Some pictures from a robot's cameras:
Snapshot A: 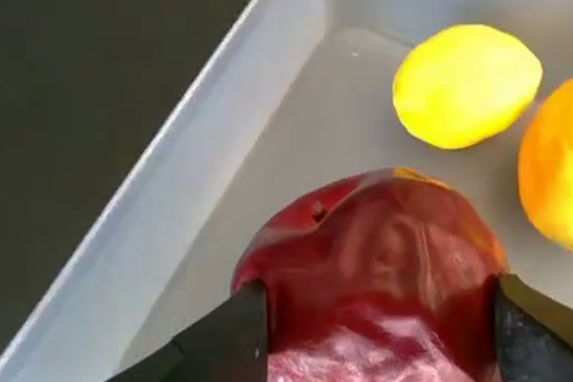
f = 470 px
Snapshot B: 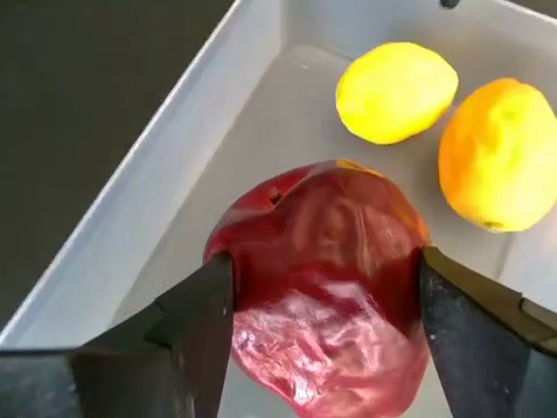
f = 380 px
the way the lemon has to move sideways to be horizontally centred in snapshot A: left.
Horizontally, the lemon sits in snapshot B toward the right.
